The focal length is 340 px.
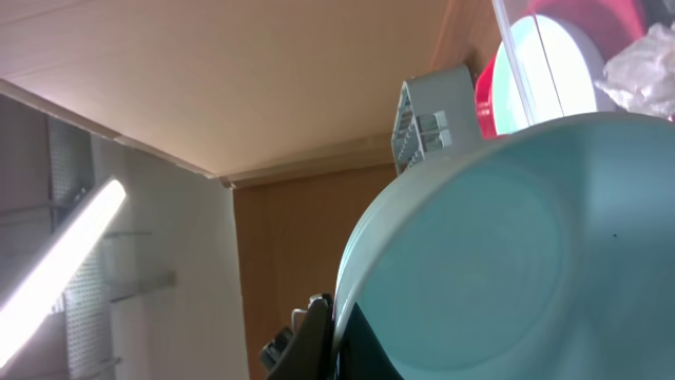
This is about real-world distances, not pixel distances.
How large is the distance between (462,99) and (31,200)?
2.36 metres

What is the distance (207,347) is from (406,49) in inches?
95.27

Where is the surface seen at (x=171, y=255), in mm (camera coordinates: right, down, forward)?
(-1181, 486, 2470)

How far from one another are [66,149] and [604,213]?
2.62 m

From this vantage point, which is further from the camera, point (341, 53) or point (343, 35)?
point (341, 53)

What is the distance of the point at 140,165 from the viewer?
2.57 meters

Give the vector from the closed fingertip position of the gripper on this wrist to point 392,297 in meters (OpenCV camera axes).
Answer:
(0.022, 0.006, 0.034)

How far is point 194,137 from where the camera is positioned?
2.984ft

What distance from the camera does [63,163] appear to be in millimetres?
2035

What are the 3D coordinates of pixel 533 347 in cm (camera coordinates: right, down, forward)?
(8.1, 6.4, 13.7)

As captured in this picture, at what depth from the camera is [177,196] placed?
2.54 m

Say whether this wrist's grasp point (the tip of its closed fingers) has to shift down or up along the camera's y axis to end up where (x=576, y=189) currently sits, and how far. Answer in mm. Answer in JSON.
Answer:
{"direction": "up", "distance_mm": 35}

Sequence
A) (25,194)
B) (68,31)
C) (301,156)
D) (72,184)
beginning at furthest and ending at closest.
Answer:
1. (72,184)
2. (25,194)
3. (301,156)
4. (68,31)

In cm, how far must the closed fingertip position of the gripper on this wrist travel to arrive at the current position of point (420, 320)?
5.2

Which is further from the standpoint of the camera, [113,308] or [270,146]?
[113,308]

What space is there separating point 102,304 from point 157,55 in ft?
6.92

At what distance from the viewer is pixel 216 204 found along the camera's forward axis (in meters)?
2.52

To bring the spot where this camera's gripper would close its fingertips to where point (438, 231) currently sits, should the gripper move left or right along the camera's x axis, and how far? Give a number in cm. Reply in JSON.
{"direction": "right", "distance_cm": 3.8}

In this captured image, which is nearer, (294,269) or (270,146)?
(270,146)

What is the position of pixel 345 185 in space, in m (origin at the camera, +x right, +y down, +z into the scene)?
(0.043, -0.014, 1.308)

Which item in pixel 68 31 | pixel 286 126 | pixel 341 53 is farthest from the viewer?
pixel 286 126

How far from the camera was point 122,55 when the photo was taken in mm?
571

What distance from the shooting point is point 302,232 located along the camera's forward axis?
1.30 m

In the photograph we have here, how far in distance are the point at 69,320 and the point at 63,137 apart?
107.1 centimetres

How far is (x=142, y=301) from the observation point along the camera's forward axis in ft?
7.92

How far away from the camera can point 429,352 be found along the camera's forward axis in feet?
0.44

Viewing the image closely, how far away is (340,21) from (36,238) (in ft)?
7.26
